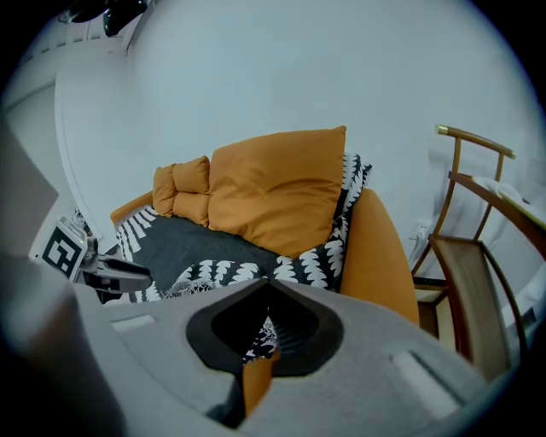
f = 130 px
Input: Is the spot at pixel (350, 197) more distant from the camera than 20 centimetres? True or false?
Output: True.
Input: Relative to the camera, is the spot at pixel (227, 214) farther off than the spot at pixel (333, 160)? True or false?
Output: True.
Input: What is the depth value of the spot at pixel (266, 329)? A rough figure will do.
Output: Around 19 centimetres.
